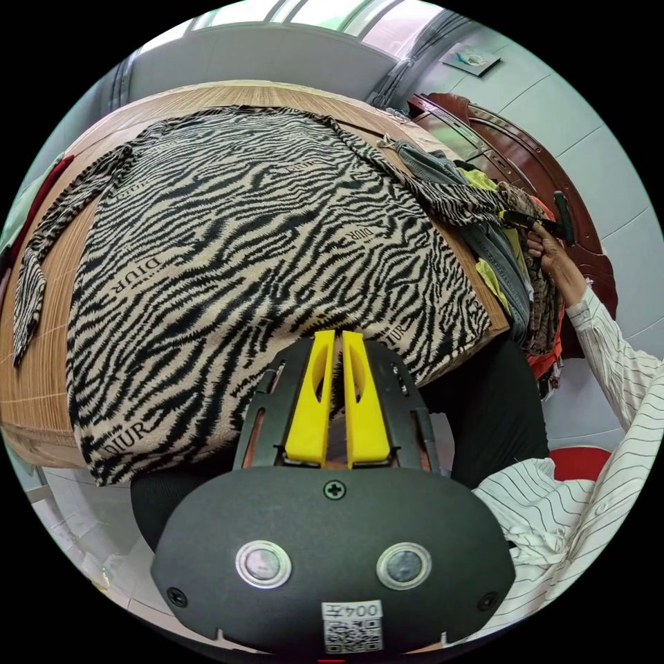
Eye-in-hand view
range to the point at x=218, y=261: 18.0 centimetres.
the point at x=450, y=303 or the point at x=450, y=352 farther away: The point at x=450, y=303.
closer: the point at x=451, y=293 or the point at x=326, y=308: The point at x=326, y=308.
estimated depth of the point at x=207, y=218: 18.7 centimetres.
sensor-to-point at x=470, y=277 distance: 39.3 centimetres.
